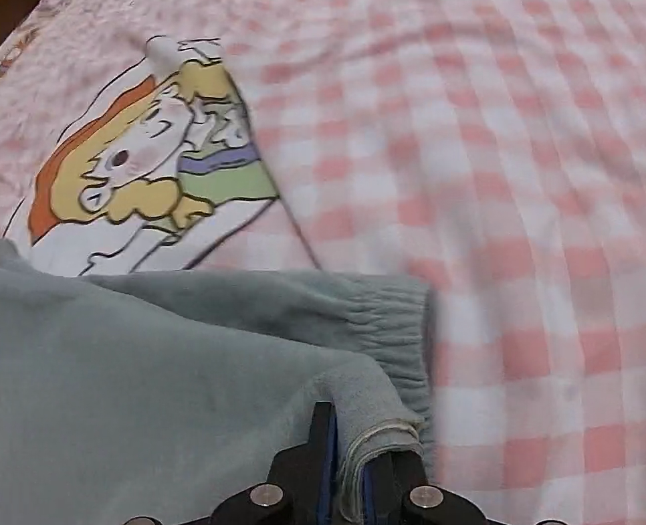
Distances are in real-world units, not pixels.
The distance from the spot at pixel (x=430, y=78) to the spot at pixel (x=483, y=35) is 5 centimetres.
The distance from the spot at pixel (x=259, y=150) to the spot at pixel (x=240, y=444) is 16 centimetres.
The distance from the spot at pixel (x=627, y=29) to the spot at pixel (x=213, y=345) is 31 centimetres.
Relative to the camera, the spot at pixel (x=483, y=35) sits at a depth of 21 centimetres.
